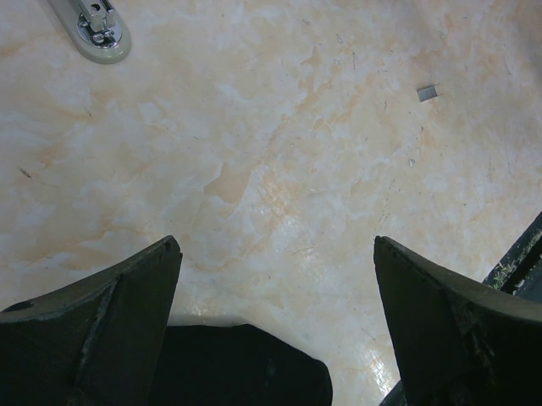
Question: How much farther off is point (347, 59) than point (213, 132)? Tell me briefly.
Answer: Around 64 mm deeper.

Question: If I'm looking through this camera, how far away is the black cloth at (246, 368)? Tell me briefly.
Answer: Estimated at 239 mm.

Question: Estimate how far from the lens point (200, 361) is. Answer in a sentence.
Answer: I'd say 226 mm.

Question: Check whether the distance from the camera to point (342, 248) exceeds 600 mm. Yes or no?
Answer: no

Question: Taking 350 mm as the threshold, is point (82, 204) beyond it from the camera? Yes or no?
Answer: no

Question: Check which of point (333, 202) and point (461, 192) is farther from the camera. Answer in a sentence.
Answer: Point (461, 192) is deeper.

